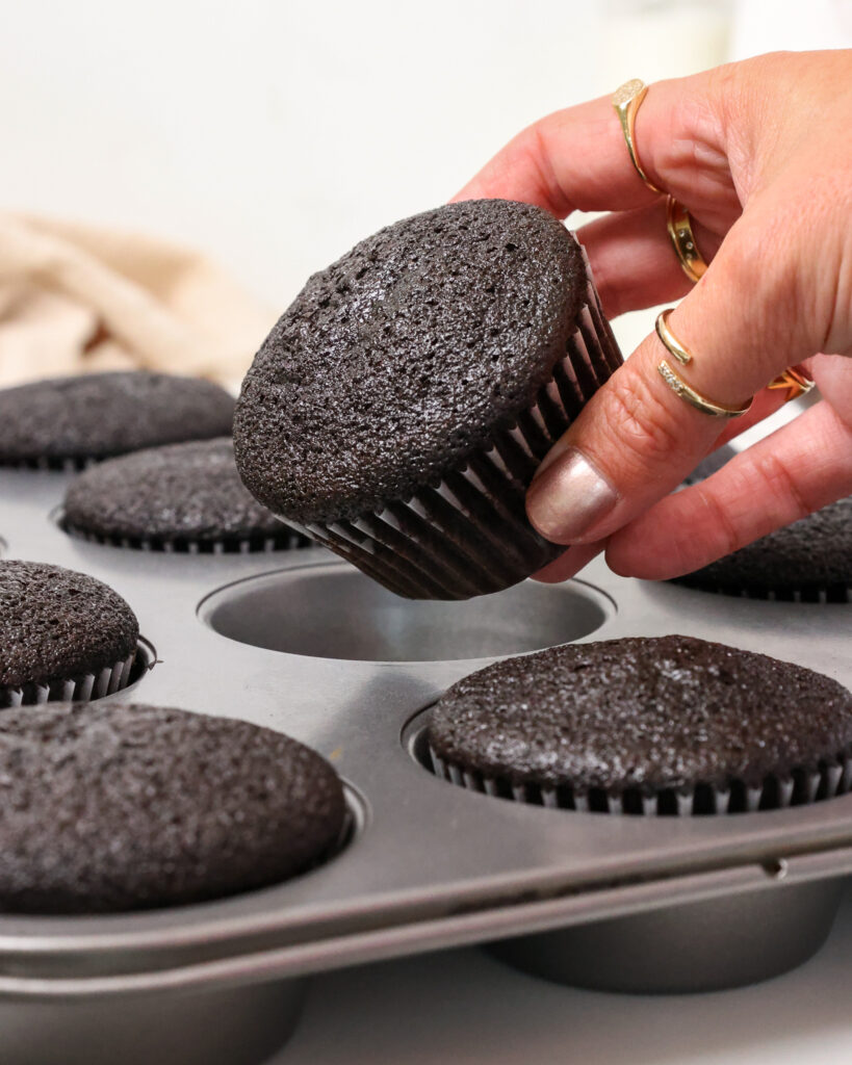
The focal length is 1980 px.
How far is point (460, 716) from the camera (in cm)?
29.6
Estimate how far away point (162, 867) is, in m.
0.25
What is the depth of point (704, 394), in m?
0.30
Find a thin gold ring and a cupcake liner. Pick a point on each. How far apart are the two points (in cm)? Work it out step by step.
Thin gold ring: pixel (627, 121), depth: about 37.8 cm
Cupcake liner: pixel (482, 494), depth: about 31.3 cm
Gap in the image plane: about 7.8 cm
Depth gap = 37.8 - 31.3 = 6.5 cm
Distance = sqrt(gap in the image plane^2 + depth gap^2) = sqrt(7.8^2 + 6.5^2) = 10.2 cm
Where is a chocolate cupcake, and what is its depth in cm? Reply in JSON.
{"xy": [427, 395], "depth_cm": 30.7}
